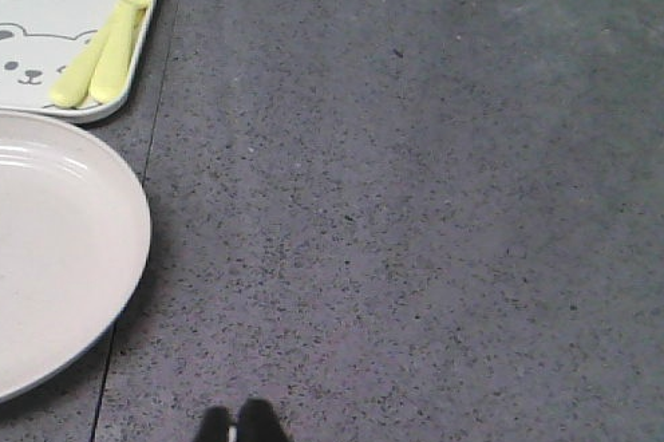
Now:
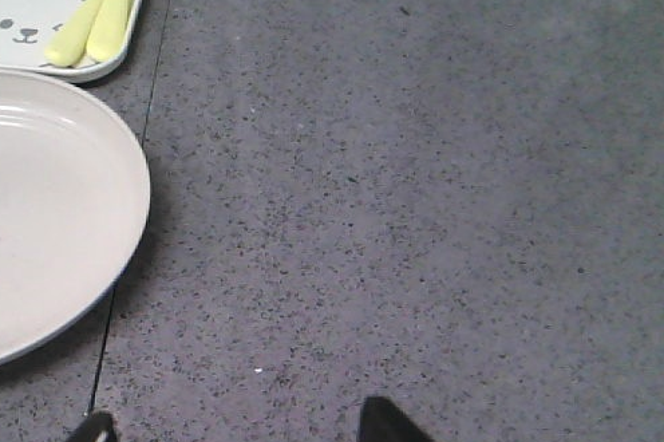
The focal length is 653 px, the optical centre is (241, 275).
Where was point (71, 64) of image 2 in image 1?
[74, 105]
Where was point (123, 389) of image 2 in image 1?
[123, 426]
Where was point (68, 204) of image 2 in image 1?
[70, 242]
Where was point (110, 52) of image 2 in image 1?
[112, 94]
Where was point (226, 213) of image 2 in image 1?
[225, 251]
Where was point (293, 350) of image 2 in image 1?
[291, 387]
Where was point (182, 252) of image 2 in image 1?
[182, 289]
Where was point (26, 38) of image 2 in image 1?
[30, 79]
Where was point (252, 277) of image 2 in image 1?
[250, 315]
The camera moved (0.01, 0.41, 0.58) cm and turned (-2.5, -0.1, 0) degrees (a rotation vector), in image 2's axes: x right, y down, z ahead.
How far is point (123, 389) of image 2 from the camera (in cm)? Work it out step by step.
Same point in image 1: (123, 426)
Lens distortion: small
With the camera's turn undone = (123, 426) rotated by (2.5, 0.1, 0) degrees = (125, 396)
Disparity in y = 396 - 389 = 7 px, too small to triangulate
Depth by eye ~ 28.7 cm
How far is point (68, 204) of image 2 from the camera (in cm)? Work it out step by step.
Same point in image 1: (70, 242)
Lens distortion: small
With the camera's turn undone = (70, 242) rotated by (2.5, 0.1, 0) degrees = (71, 213)
Disparity in y = 213 - 204 = 9 px, too small to triangulate
Depth by eye ~ 34.8 cm
